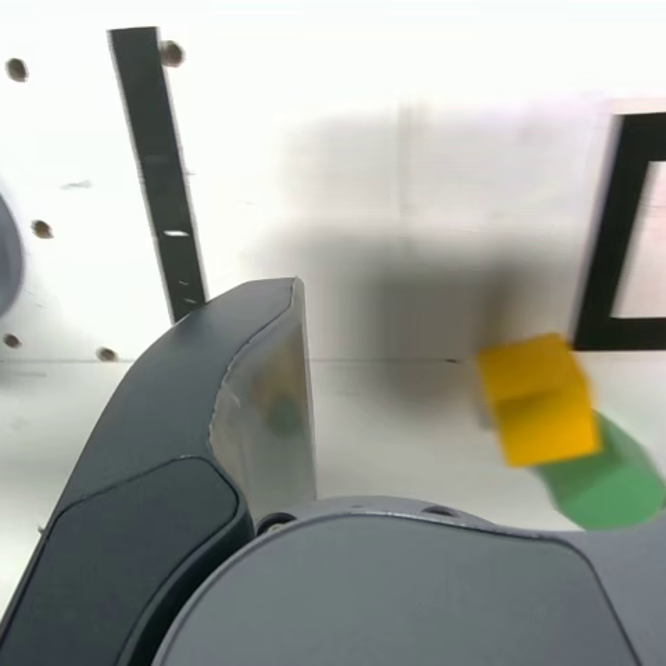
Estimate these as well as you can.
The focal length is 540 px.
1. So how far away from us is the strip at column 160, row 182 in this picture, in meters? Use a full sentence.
The z-distance from the camera to the strip at column 160, row 182 is 0.231 meters.
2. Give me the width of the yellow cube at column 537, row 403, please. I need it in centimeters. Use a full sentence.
The estimated width of the yellow cube at column 537, row 403 is 4.2 centimeters.
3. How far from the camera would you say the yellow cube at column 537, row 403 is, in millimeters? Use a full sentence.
The yellow cube at column 537, row 403 has a depth from the camera of 231 millimeters.
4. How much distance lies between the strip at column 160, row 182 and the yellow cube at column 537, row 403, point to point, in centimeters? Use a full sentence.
In the real scene, the strip at column 160, row 182 and the yellow cube at column 537, row 403 are separated by 18.7 centimeters, point to point.
